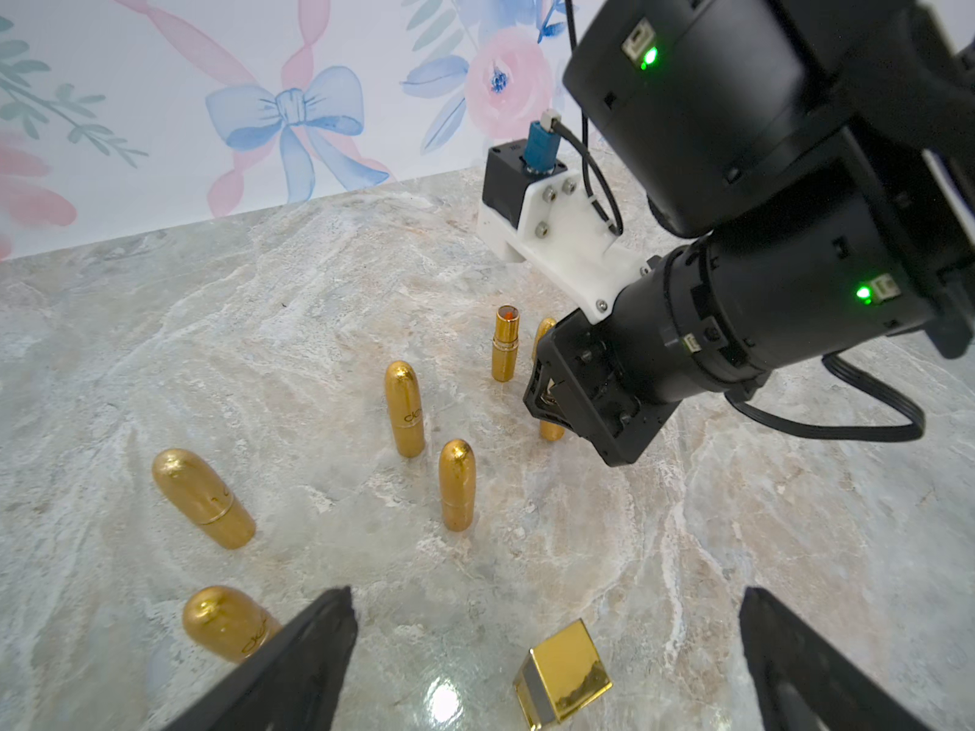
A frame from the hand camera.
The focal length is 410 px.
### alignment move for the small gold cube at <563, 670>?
Right by 0.2 in; down by 2.7 in.

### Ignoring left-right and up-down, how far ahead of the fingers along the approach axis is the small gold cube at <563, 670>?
0.9 in.

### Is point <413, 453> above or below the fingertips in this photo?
Above.

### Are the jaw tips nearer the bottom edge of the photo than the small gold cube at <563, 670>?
No.

